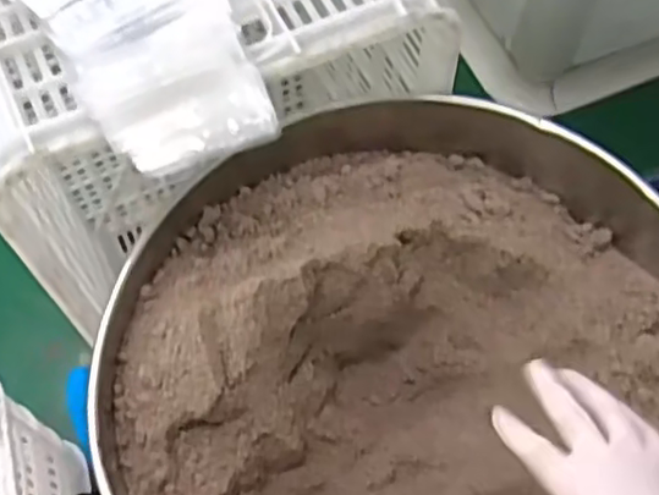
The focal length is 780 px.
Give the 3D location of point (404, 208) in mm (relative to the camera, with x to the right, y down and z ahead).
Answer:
(68, -35, 711)

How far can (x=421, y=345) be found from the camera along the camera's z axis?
29.85 inches

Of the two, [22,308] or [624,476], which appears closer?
[624,476]

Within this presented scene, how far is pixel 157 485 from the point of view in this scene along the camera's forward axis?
605mm

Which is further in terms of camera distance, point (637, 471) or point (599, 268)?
point (599, 268)

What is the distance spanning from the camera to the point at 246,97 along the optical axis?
607mm

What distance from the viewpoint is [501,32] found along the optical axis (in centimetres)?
139.8

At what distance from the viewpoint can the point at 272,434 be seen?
65.7 cm

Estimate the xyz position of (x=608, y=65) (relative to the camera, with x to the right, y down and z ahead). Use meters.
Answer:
(0.527, -0.341, 1.512)

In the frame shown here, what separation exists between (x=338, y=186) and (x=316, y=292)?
0.455 feet

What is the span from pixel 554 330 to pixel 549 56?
31.06 inches

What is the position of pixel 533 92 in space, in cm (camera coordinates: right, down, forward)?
(35.9, -27.0, 140.1)

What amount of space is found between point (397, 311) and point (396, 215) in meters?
0.09

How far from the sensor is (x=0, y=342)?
3.843ft

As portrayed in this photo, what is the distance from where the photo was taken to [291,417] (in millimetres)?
667

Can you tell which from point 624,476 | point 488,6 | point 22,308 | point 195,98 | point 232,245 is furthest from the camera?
point 488,6

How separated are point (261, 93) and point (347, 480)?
0.37m

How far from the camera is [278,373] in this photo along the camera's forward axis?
65.4 cm

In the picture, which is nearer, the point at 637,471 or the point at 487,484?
the point at 637,471

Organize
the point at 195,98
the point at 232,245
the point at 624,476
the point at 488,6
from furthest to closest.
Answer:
the point at 488,6, the point at 232,245, the point at 195,98, the point at 624,476

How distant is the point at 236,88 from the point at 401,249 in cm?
19.6

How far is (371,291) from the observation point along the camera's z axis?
66.9cm

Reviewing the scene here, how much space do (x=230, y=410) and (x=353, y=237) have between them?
17.5cm
